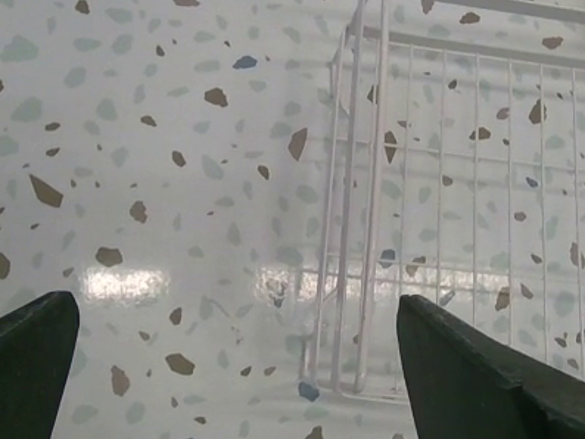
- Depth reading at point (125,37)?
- Point (125,37) has a depth from the camera of 17.7 inches.
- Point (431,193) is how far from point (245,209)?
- The segment joining point (245,209) and point (431,193) has a length of 5.8 inches.
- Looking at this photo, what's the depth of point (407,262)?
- The range from the camera to point (407,262) is 17.5 inches.
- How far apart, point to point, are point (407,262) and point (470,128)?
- The vector from point (407,262) to point (470,128) has a length of 5.0 inches.
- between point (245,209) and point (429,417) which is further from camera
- Of point (245,209) and point (429,417), the one with the larger depth is point (245,209).
